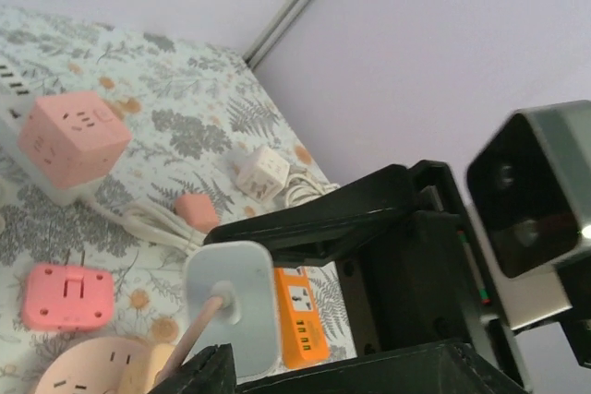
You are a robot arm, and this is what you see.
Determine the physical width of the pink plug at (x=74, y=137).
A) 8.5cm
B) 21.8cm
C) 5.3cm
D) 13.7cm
A
